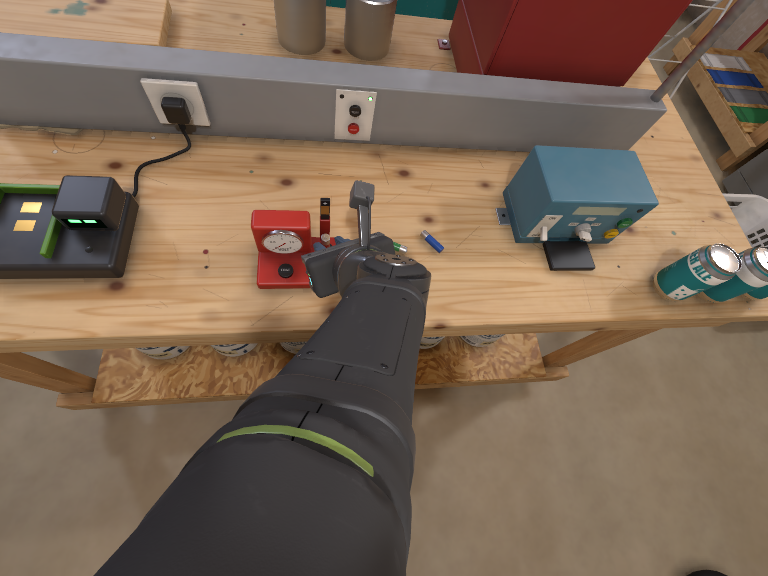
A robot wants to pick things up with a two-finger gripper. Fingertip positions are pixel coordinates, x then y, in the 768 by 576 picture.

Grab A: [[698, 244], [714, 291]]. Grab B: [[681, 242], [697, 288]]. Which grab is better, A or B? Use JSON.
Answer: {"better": "A", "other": "slips"}

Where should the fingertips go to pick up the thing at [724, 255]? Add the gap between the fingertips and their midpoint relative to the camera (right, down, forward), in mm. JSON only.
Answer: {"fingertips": [[690, 246], [725, 288]], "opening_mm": 86, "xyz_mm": [552, -36, 640]}

